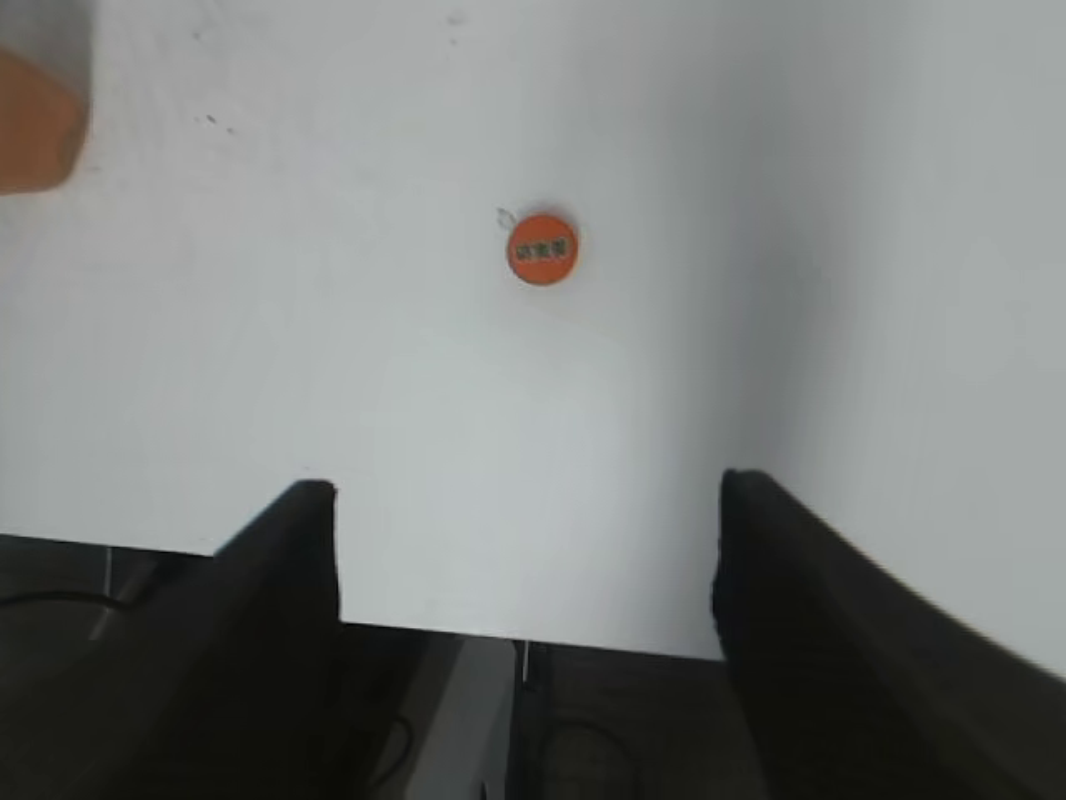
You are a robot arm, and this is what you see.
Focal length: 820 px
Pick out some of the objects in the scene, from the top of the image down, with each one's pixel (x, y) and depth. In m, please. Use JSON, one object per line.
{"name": "brown cardboard object", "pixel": [42, 124], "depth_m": 0.331}
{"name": "orange bottle cap", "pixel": [543, 247], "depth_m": 0.331}

